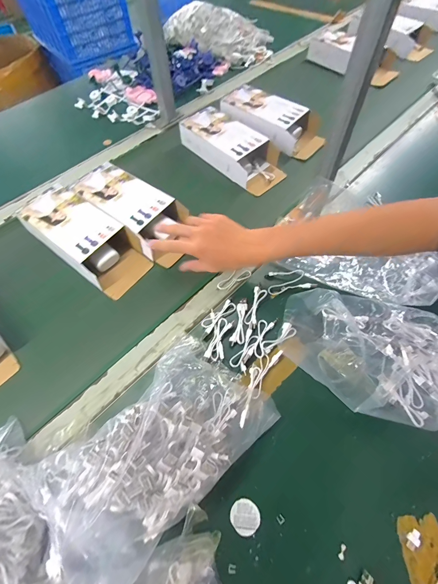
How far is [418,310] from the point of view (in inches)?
16.52

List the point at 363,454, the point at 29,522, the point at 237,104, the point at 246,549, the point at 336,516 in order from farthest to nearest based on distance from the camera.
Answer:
the point at 237,104
the point at 363,454
the point at 336,516
the point at 246,549
the point at 29,522

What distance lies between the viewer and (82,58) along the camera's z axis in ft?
5.04

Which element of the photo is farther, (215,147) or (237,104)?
(237,104)

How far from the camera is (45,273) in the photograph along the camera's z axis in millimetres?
544

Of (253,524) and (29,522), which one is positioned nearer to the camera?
(29,522)

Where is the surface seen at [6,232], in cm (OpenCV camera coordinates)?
(-42.0, -11.8, 55.4)

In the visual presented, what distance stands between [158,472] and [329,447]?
0.890 ft

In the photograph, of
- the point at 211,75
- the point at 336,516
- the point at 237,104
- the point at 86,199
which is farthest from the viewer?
the point at 211,75

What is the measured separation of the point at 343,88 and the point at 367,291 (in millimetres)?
297

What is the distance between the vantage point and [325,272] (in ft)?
1.58

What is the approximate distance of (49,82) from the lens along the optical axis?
5.518 ft

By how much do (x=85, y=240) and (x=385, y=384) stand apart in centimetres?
50.9

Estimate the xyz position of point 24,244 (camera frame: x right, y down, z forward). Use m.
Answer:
(-0.381, -0.093, 0.552)

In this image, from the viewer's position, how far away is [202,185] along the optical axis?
0.75 meters

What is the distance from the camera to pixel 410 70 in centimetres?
77.7

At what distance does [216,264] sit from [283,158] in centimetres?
35.5

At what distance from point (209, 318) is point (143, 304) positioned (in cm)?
25.3

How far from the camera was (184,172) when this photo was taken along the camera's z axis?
733mm

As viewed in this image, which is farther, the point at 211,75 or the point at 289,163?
the point at 211,75

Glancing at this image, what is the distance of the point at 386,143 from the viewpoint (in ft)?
2.08

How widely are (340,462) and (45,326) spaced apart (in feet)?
1.81

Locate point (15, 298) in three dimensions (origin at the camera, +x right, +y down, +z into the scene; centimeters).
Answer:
(-36.5, 1.2, 50.3)
